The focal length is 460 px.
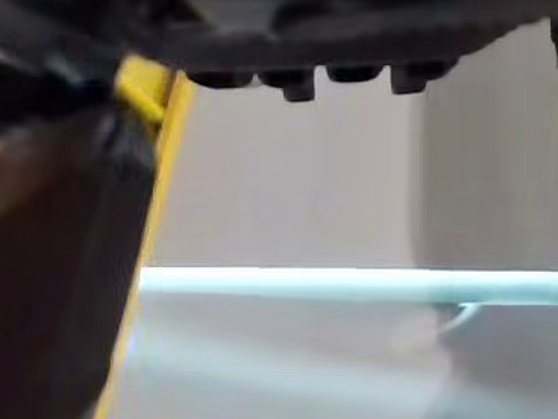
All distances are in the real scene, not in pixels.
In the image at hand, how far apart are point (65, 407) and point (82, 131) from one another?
3.5cm

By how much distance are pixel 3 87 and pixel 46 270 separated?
0.020 metres

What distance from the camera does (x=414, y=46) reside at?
66 millimetres

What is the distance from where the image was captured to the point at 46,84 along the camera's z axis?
0.050 m

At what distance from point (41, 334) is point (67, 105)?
2.6 cm

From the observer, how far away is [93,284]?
0.057 metres

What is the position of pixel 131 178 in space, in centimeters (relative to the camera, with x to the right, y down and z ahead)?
(-1.9, -0.4, 5.8)

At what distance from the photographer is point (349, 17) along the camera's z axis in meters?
0.053

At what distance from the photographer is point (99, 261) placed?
2.24 inches

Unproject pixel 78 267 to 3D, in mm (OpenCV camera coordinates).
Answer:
(-23, 7, 54)

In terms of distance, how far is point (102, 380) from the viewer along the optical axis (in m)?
0.067

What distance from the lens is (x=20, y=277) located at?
48 millimetres

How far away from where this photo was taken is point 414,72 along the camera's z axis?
0.292 ft

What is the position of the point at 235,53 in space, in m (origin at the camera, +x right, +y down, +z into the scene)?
(-0.006, -0.022, 0.062)

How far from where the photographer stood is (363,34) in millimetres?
59
